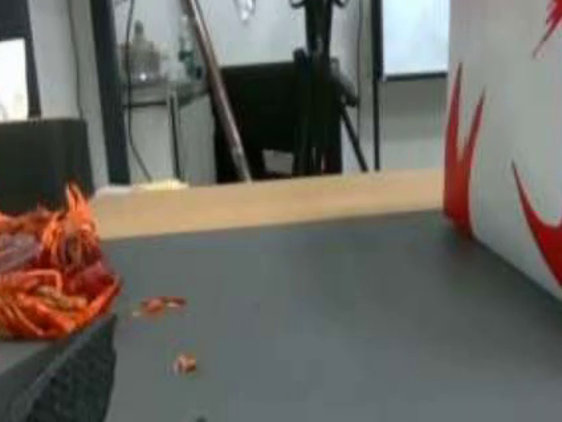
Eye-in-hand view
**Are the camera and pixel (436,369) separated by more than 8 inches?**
yes

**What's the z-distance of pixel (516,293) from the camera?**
14.3 inches

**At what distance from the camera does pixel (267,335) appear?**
13.6 inches

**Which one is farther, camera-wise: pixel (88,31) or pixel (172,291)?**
pixel (88,31)

